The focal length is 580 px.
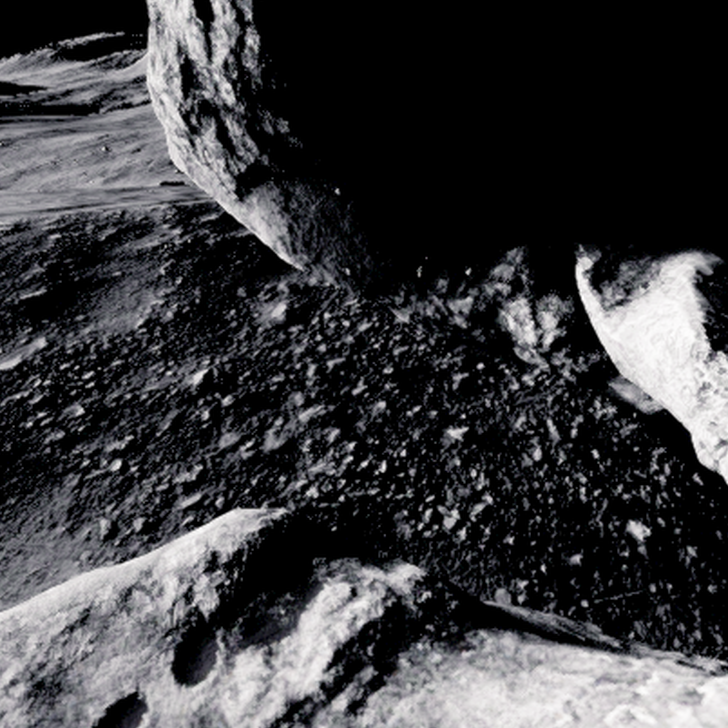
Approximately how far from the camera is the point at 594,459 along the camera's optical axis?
1.70 m

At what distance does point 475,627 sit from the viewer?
0.80 m

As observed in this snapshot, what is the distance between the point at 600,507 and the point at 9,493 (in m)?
1.52

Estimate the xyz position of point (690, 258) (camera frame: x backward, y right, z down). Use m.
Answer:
(-1.54, 0.83, -0.28)

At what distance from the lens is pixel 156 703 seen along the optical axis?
0.76m

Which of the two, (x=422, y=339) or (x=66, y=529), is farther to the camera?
(x=422, y=339)

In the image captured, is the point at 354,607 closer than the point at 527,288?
Yes

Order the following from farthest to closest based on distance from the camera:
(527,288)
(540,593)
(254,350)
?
(254,350) → (527,288) → (540,593)

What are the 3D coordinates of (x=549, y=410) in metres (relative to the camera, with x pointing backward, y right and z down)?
(-1.89, 0.57, 0.13)

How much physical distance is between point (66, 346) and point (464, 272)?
1528 mm

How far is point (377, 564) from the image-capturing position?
3.07 ft

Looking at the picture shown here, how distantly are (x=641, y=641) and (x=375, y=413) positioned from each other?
0.88m

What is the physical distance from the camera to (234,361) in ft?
6.90

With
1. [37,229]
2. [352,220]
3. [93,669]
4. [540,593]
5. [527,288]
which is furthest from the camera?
[37,229]

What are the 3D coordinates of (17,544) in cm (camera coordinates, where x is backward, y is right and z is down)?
(-137, -83, 43)

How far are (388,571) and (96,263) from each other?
2.63 metres

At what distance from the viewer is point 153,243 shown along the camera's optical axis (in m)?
3.20

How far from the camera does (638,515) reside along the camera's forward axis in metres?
1.52

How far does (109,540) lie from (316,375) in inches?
34.2

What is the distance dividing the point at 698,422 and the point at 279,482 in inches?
38.2

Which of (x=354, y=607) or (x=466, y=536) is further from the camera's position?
(x=466, y=536)

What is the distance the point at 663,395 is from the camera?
4.37 feet

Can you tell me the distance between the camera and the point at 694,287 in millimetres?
1363
